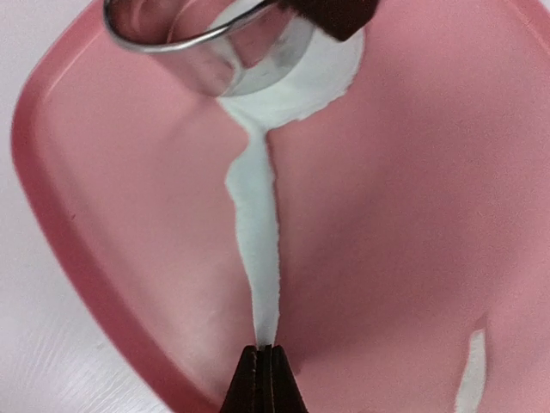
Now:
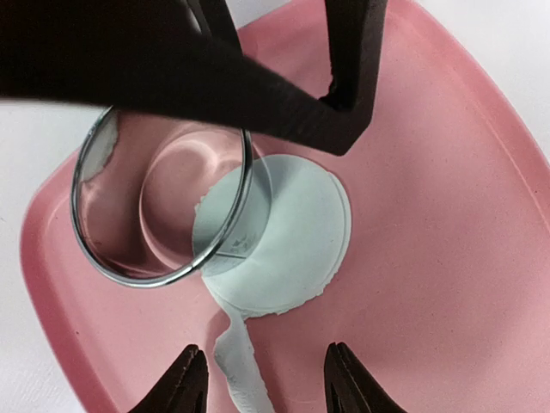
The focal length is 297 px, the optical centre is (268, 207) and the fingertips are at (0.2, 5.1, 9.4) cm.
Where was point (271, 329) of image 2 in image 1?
[291, 138]
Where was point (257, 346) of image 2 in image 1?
[273, 160]
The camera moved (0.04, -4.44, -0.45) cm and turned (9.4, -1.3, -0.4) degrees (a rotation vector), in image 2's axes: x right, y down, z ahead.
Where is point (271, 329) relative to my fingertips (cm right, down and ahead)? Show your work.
Same point in image 1: (291, 138)
Lens distortion: small
Without the rotation = (291, 138) rotated by (-9.4, 1.3, 0.4) degrees = (297, 188)
Shift in y = 188 - 329 = -141 px
Pixels from centre = 188 - 207 = -19 px
Depth = (focal length × move down - pixels from centre × move ahead) / shift = (297 × (-4.44) - (-19) × (-0.45)) / (-141) = (-1318.68 - 8.55) / (-141) = -1327.23 / (-141) = 9.4 cm
Right of the camera ≈ 0.1 cm
Down from the camera ≈ 4.1 cm
From the fingertips = (right, down, depth) - fingertips = (0.1, 4.1, 9.4) - (0.2, 5.1, 9.4) = (-0.1, -1.0, 0.0) cm
Would the fingertips close on that exact spot? yes
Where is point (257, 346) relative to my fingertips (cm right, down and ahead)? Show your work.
Same point in image 1: (273, 160)
Lens distortion: too large to triangulate
Depth by eye ≈ 9.9 cm
Right of the camera ≈ -0.4 cm
Down from the camera ≈ 5.0 cm
From the fingertips = (right, down, depth) - fingertips = (-0.4, 5.0, 9.9) - (0.2, 5.1, 9.4) = (-0.6, -0.1, 0.5) cm
Would the fingertips close on that exact spot? maybe
